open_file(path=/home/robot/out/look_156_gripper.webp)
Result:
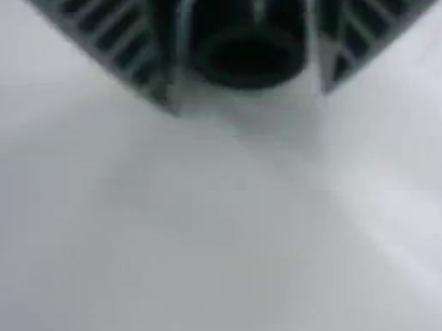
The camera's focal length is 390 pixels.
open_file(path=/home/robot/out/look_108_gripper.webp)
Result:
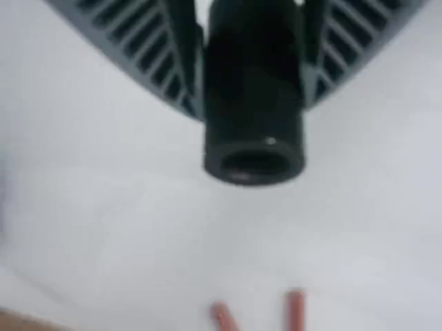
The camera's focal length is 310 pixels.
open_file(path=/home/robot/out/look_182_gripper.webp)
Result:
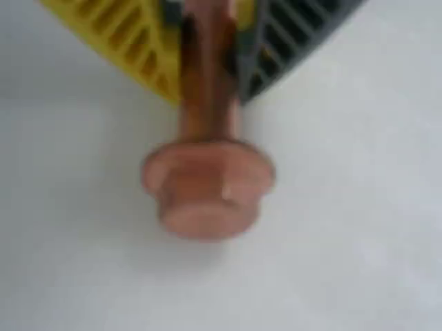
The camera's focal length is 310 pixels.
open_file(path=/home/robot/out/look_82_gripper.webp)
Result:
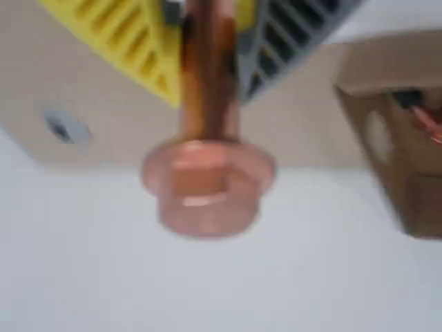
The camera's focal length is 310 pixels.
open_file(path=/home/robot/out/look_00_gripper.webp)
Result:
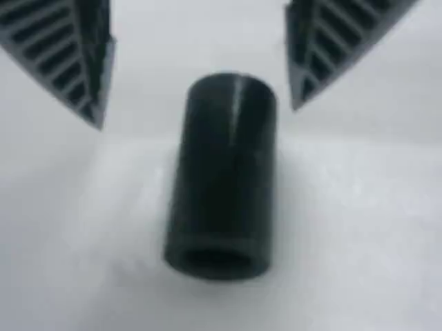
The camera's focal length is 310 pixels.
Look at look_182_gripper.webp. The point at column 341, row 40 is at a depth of 13.8 centimetres.
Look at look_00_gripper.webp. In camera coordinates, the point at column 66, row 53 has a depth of 9.8 centimetres.
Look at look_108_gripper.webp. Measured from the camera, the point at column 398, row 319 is 25.4 centimetres away.
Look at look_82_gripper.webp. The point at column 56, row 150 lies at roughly 40.8 centimetres from the camera.
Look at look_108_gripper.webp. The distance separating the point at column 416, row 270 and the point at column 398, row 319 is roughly 4.3 centimetres.
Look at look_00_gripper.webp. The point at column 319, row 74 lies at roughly 10.6 centimetres from the camera.
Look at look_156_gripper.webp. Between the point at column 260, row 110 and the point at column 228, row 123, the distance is 1.1 centimetres.
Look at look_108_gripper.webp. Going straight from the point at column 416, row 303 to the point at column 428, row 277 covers 2.4 centimetres.
